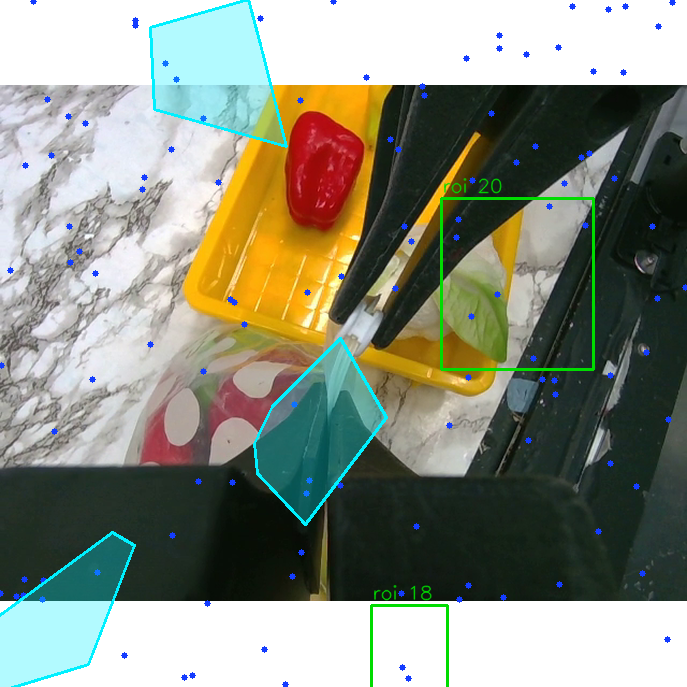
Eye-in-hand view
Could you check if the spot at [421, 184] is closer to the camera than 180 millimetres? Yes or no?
yes
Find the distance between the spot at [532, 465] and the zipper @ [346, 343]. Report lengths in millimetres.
318 millimetres
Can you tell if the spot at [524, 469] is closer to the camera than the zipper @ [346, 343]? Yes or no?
no
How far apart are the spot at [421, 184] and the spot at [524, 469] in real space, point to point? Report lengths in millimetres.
roughly 341 millimetres
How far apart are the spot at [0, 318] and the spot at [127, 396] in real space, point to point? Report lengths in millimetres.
~127 millimetres
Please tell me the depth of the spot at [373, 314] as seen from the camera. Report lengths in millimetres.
It's roughly 122 millimetres from the lens.
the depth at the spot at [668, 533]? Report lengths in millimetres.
About 365 millimetres.
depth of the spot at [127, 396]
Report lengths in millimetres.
Its depth is about 344 millimetres.
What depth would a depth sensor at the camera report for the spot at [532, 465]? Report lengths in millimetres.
The camera is 372 millimetres from the spot at [532, 465].
